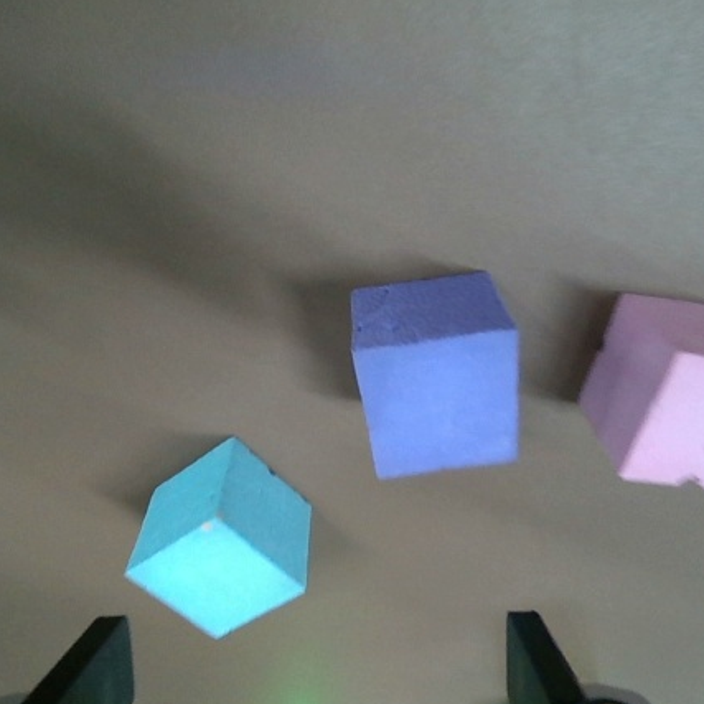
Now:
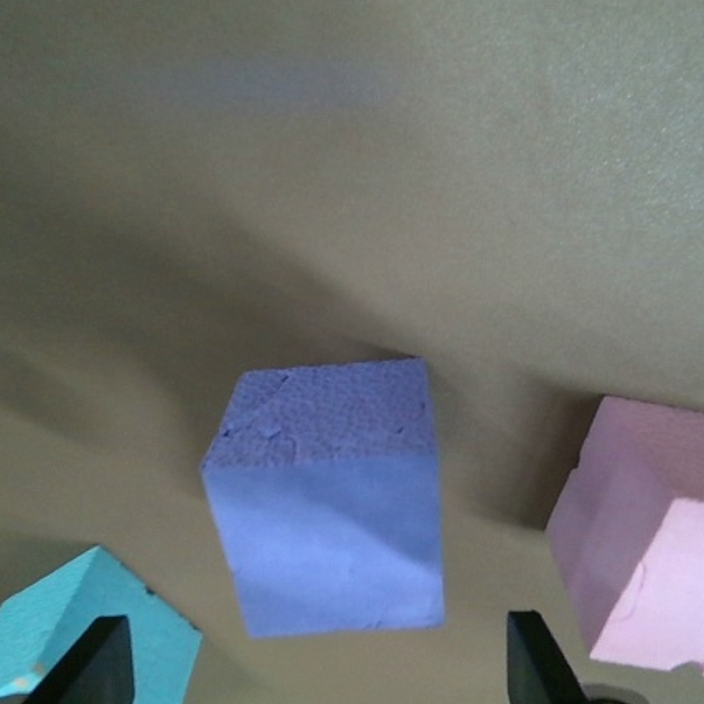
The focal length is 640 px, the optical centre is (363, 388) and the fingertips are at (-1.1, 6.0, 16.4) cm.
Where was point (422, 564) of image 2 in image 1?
[503, 413]
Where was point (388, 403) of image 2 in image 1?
[471, 301]
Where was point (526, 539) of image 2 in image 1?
[564, 409]
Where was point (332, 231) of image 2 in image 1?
[420, 179]
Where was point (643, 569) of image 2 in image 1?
[658, 408]
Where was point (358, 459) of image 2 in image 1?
[462, 337]
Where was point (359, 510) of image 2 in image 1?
[461, 374]
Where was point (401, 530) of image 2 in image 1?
[489, 388]
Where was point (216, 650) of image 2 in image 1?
[322, 517]
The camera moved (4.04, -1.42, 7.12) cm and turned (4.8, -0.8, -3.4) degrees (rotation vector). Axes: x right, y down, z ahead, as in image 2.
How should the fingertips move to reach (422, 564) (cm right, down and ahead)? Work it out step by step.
Same point in image 1: (503, 413)
Lens distortion: small
Corrected for the turn = (503, 413) rotated by (-4.8, 0.8, 3.4) degrees = (510, 476)
Disparity in x = 510 − 422 = 88 px
Pixels from centre = 510 − 363 = 147 px
Depth = (focal length × move right − pixels from centre × move ahead) ÷ disparity = (640 × 4.04 − 147 × 7.12) ÷ 88 = (2585.6 − 1046.64) ÷ 88 = 1538.96 ÷ 88 = 17.5 cm
Right of the camera = (x − centre x) × depth ÷ focal length = (422 − 363) × 17.5 ÷ 640 = 1.6 cm
Down from the camera = (y − centre y) × depth ÷ focal length = (564 − 388) × 17.5 ÷ 640 = 4.8 cm
From the fingertips = (right, down, depth) − fingertips = (1.6, 4.8, 17.5) − (-1.1, 6.0, 16.4) = (2.7, -1.2, 1.1) cm
Between the fingers? maybe
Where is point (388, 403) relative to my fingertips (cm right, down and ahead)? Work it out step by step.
Same point in image 1: (471, 301)
Lens distortion: small
Corrected for the turn = (471, 301) rotated by (-4.8, 0.8, 3.4) degrees = (483, 362)
Disparity in x = 483 − 388 = 95 px
Pixels from centre = 483 − 363 = 120 px
Depth = (focal length × move right − pixels from centre × move ahead) ÷ disparity = (640 × 4.04 − 120 × 7.12) ÷ 95 = (2585.6 − 854.4) ÷ 95 = 1731.2 ÷ 95 = 18.2 cm
Right of the camera = (x − centre x) × depth ÷ focal length = (388 − 363) × 18.2 ÷ 640 = 0.7 cm
Down from the camera = (y − centre y) × depth ÷ focal length = (403 − 388) × 18.2 ÷ 640 = 0.4 cm
From the fingertips = (right, down, depth) − fingertips = (0.7, 0.4, 18.2) − (-1.1, 6.0, 16.4) = (1.8, -5.6, 1.8) cm
Between the fingers? no
